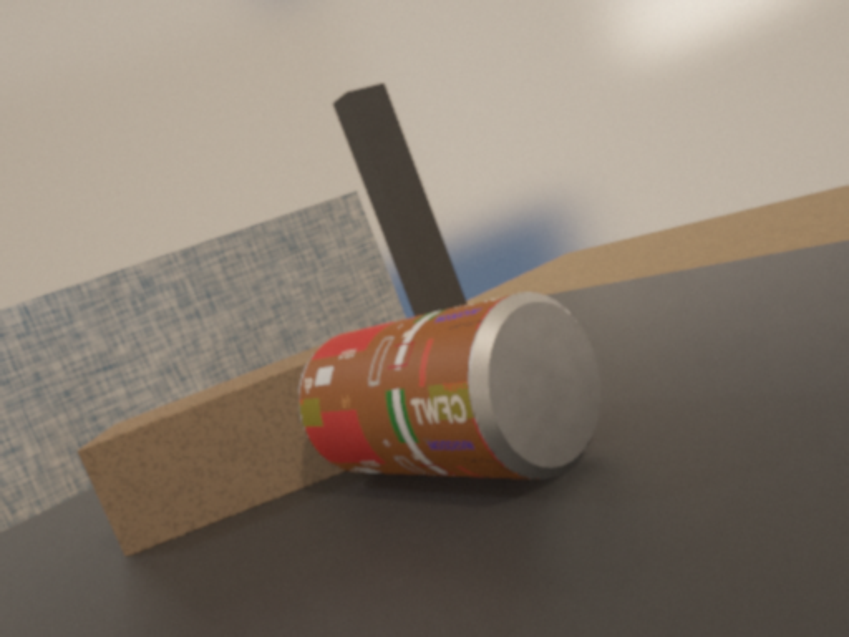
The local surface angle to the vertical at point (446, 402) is 15°.
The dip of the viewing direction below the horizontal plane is 7°.
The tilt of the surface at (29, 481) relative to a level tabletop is 90°.
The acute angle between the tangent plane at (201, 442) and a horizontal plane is 90°.
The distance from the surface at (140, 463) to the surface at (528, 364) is 20.9 centimetres.
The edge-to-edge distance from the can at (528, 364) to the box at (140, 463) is 0.5 centimetres.
